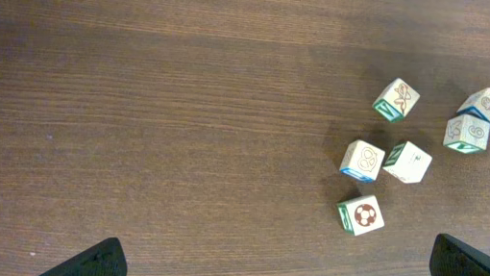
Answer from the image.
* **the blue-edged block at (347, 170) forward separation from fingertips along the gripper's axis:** 19.8 cm
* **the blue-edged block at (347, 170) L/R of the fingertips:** Right
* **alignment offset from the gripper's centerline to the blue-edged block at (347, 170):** Right 6.7 cm; down 9.0 cm
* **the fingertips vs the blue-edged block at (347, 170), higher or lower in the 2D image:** Lower
